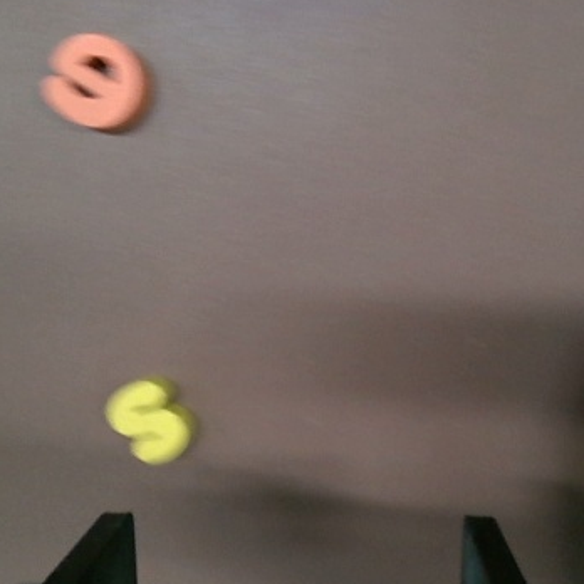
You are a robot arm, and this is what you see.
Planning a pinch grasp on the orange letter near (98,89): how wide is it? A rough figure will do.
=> 3 cm
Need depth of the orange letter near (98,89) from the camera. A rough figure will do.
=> 18 cm
